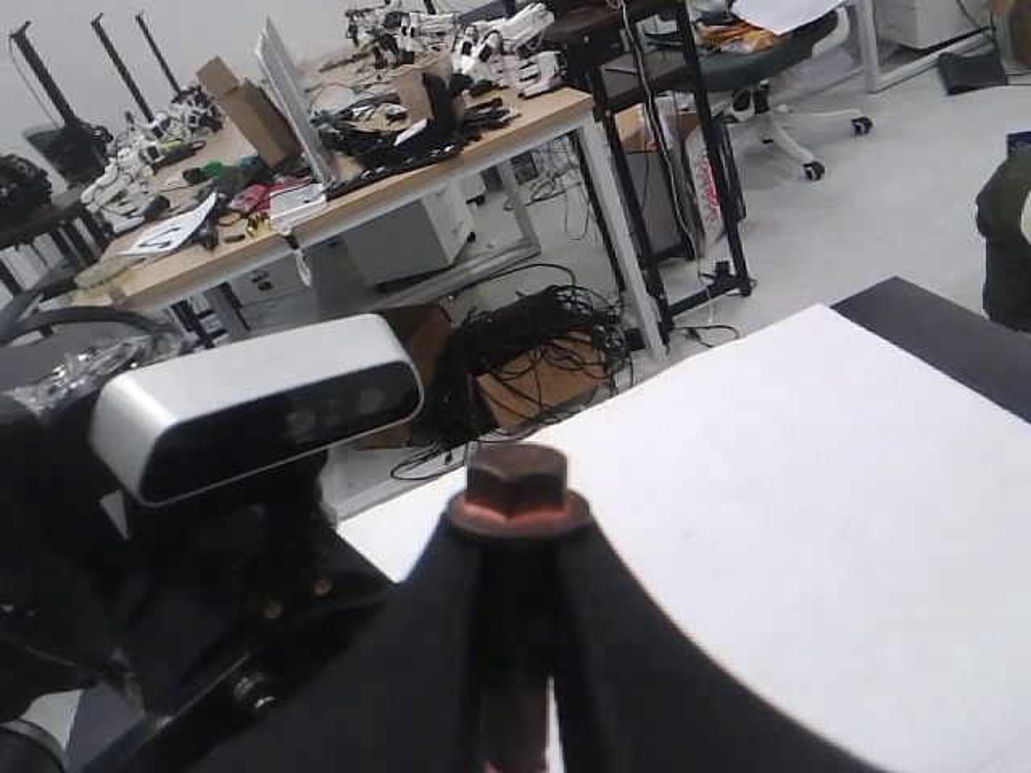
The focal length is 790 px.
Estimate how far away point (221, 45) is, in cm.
395.7
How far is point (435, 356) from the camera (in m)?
2.148
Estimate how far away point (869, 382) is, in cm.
62.6
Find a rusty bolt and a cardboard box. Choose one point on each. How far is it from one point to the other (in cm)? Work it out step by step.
Rusty bolt: at (517, 479), depth ≈ 10.3 cm
Cardboard box: at (242, 100), depth ≈ 195.9 cm
Gap in the image plane ≈ 92.6 cm
Depth gap = 195.9 - 10.3 = 185.6 cm
Distance = √(gap in the image plane² + depth gap²) = √(92.6² + 185.6²) = 207.4 cm
